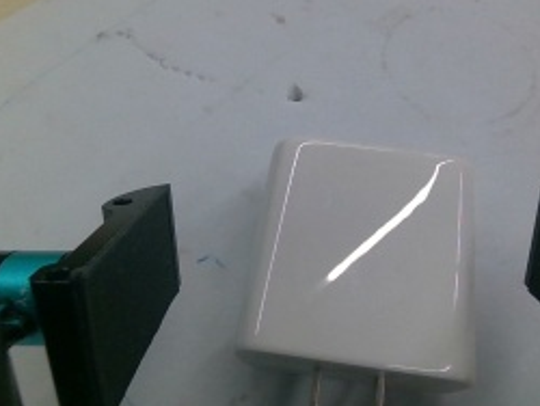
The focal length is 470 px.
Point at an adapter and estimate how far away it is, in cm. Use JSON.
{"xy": [359, 309], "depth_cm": 9.5}
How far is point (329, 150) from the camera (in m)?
0.111
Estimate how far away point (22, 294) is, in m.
0.072
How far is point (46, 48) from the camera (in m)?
0.152
